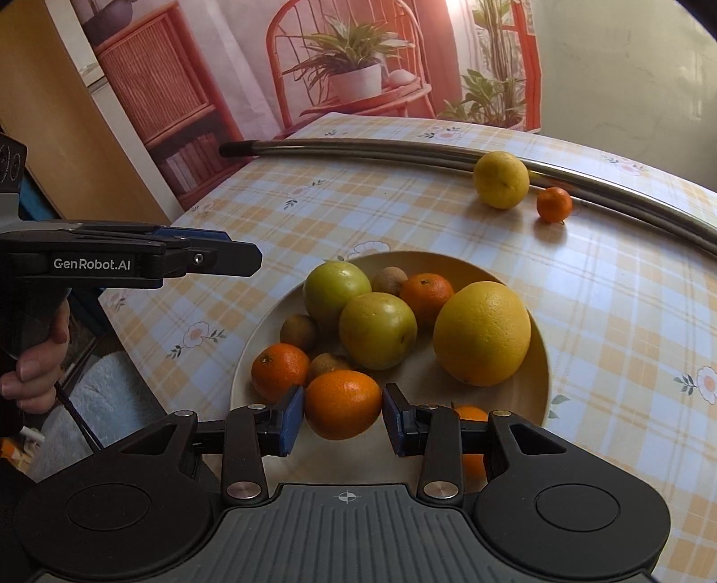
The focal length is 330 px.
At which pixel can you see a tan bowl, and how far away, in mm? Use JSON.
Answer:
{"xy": [535, 395], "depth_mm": 157}

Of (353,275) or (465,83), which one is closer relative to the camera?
(353,275)

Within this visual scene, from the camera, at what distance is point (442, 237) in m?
0.288

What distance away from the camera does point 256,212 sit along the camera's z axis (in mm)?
412

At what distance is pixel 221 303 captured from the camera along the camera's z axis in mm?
315

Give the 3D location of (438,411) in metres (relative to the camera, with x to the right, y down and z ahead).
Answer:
(0.028, 0.029, 0.093)

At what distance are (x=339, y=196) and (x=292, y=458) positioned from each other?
29.6 cm

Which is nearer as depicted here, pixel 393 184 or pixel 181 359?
pixel 181 359

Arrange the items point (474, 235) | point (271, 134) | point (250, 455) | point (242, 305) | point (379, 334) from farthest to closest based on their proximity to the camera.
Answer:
point (271, 134), point (242, 305), point (474, 235), point (379, 334), point (250, 455)

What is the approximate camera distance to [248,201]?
1.448 ft

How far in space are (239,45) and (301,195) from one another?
19.15 inches

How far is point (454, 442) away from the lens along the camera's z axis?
0.075 meters

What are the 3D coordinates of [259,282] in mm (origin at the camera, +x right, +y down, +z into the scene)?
(-81, -31, 318)

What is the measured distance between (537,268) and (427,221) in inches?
4.57

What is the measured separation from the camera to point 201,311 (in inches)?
12.44

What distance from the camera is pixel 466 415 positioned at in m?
0.153

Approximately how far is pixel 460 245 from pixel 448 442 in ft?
0.768

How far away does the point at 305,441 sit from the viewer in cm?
20.0

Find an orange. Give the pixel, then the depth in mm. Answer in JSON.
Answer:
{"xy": [342, 403], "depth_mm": 128}
